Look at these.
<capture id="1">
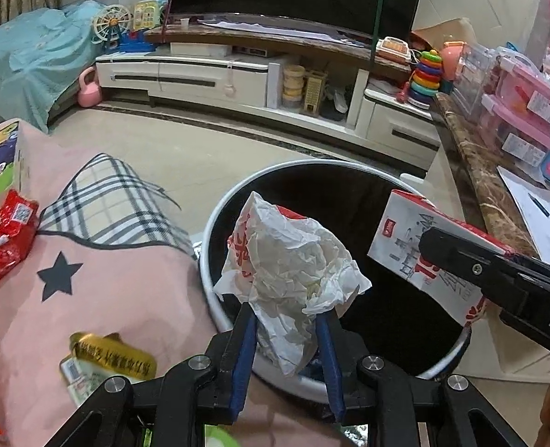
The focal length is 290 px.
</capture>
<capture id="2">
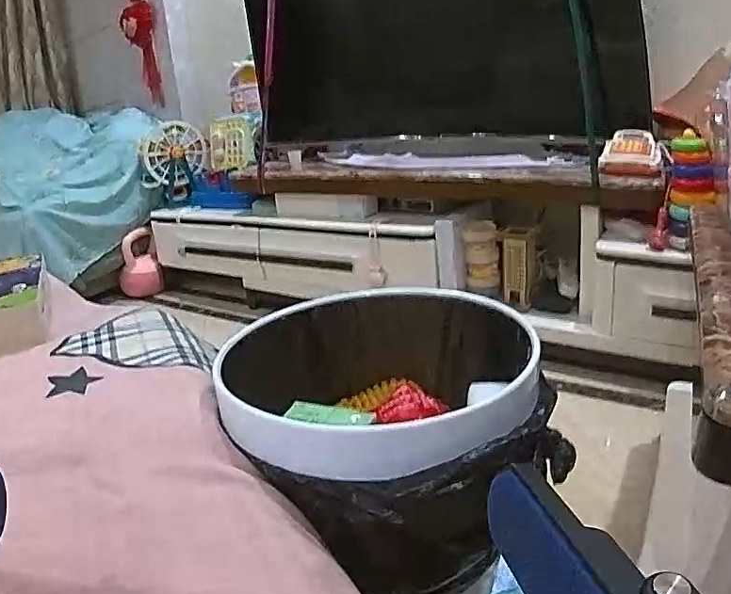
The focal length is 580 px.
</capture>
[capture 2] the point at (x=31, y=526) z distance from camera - 23.6 cm
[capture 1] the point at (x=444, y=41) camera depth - 82.1 cm
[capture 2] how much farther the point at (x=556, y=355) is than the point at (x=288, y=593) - 112.1 cm
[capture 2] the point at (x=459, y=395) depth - 43.0 cm
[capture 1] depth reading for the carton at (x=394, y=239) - 16.4 cm
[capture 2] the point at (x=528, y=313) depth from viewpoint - 136.5 cm
